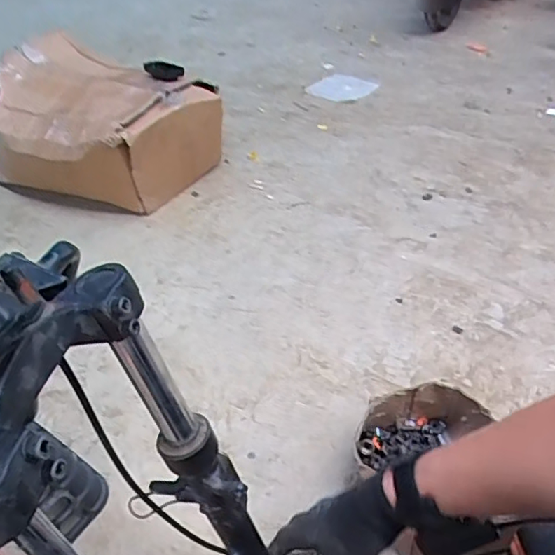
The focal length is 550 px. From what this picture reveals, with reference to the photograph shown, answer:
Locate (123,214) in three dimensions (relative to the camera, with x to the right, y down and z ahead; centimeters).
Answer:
(-34.9, -14.2, 124.7)

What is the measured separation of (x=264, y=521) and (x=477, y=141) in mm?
1290

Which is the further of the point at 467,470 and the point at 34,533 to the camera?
the point at 467,470

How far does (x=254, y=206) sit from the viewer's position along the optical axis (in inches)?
50.57

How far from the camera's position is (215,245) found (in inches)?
45.06

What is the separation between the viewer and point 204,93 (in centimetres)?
128.6

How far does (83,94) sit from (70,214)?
0.27m

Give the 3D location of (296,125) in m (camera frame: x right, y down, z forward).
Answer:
(0.058, -0.460, 1.669)

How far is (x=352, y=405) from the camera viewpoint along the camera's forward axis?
2.681 feet

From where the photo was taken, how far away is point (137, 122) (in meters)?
1.15

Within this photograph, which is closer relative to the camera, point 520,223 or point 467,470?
point 467,470

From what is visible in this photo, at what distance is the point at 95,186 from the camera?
1185mm

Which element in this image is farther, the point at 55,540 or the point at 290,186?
the point at 290,186

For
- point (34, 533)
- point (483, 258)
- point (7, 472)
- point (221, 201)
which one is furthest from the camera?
point (221, 201)

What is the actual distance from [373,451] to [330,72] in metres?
1.65

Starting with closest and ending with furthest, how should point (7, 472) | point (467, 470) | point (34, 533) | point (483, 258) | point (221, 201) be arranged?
point (7, 472) < point (34, 533) < point (467, 470) < point (483, 258) < point (221, 201)

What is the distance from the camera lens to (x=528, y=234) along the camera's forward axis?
1196 millimetres

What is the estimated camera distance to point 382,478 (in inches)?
18.23

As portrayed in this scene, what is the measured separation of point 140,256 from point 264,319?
322 millimetres

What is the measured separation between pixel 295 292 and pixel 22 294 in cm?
75.3

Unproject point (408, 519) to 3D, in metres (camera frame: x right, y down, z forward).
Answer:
(0.108, 0.200, 0.445)

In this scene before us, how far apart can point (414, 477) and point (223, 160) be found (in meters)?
1.13

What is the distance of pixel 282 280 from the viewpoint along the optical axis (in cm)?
106.1
